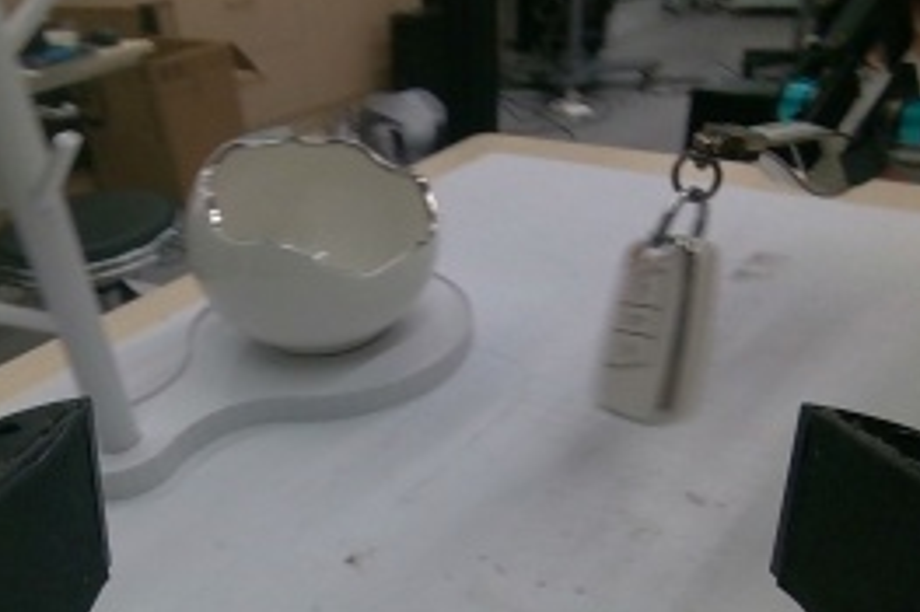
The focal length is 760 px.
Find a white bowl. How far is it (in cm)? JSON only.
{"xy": [309, 225], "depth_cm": 45.6}
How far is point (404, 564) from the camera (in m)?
0.303
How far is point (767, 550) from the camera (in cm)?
29.2
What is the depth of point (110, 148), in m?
2.246
